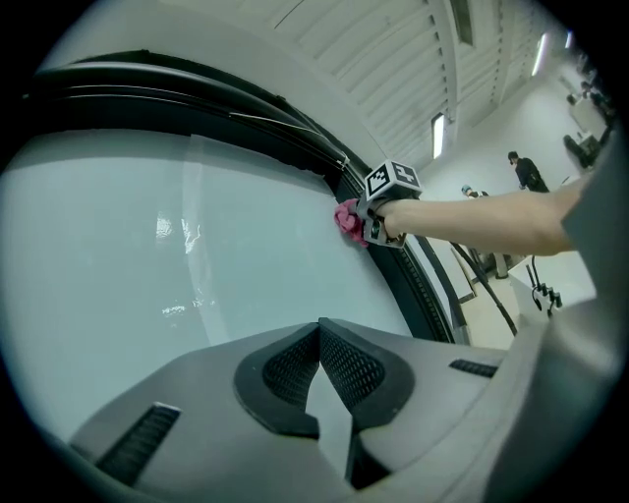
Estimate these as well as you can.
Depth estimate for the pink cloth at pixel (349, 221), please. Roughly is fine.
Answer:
Approximately 37 centimetres.
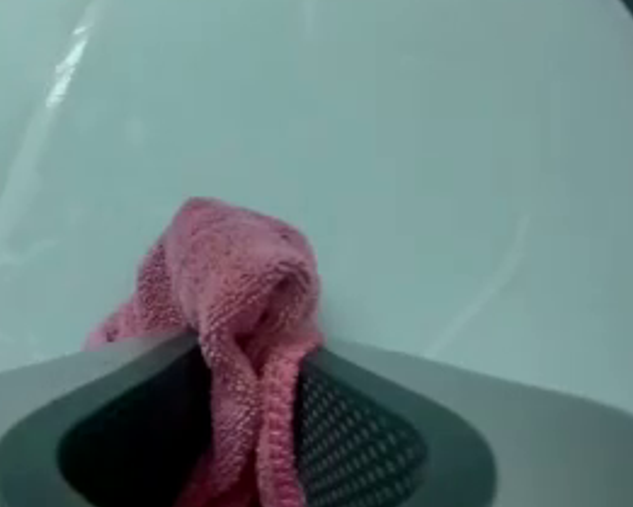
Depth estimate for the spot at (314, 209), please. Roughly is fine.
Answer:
Approximately 15 centimetres.
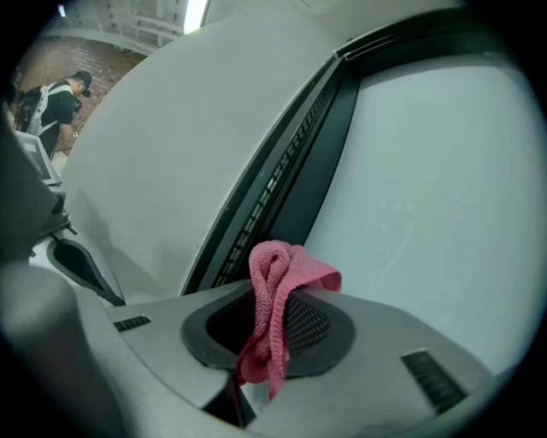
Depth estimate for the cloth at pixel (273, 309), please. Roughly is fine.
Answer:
Approximately 9 centimetres.
